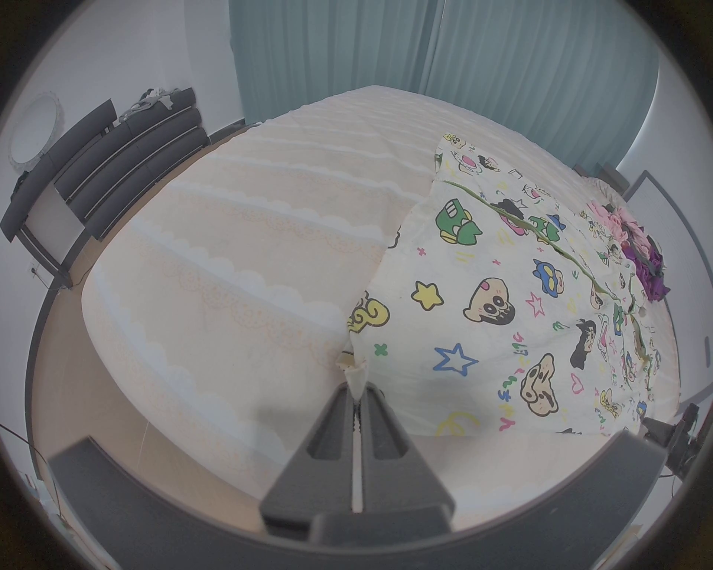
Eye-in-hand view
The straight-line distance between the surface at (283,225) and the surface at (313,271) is 0.056 m.
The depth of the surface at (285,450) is 0.075 m.
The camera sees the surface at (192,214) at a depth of 0.155 m.
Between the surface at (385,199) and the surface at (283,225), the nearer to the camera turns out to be the surface at (283,225).
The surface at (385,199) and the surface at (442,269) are 0.093 m apart.
